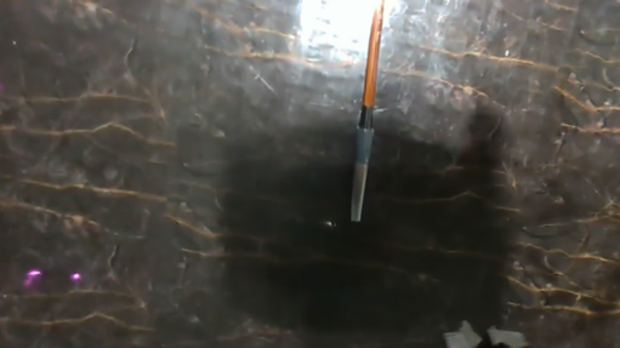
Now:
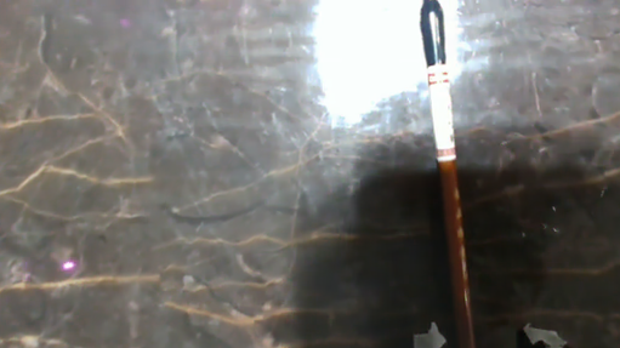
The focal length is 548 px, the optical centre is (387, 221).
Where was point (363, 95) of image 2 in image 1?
out of view
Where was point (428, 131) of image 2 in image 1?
out of view
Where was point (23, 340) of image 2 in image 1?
[85, 4]
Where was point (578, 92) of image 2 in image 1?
out of view
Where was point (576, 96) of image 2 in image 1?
out of view
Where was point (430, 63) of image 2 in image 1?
out of view
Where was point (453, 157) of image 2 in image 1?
out of view
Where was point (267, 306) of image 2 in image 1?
[252, 23]
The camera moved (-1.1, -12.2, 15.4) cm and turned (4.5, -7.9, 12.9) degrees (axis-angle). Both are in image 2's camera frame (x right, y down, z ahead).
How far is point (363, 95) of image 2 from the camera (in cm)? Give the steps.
Match in image 1: out of view, so can't triangulate
Estimated depth: about 21.8 cm
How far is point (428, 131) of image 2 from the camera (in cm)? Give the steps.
Match in image 1: out of view, so can't triangulate
Estimated depth: about 22.1 cm
